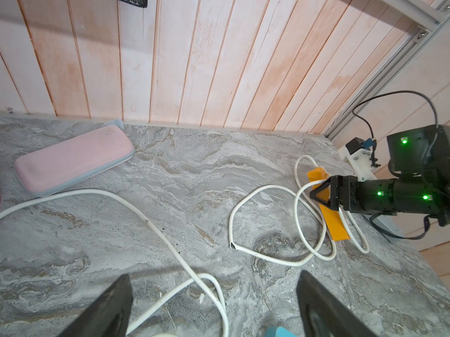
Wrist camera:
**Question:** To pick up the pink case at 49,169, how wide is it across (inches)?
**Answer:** 2.8 in

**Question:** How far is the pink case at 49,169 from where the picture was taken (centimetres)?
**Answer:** 28.9 cm

